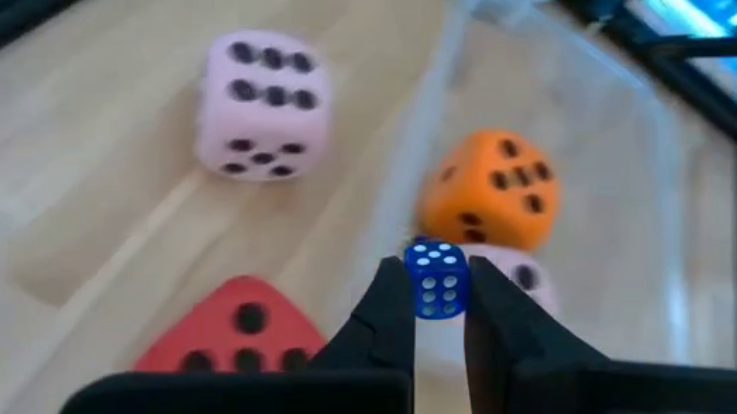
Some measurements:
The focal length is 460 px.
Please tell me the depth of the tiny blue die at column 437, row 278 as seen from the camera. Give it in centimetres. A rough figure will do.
approximately 9 centimetres

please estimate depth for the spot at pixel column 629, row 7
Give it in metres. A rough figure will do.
approximately 0.64 metres

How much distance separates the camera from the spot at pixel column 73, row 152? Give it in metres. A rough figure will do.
approximately 0.28 metres

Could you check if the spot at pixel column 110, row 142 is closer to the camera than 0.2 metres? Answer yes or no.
no

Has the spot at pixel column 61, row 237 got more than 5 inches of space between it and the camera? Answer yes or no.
yes

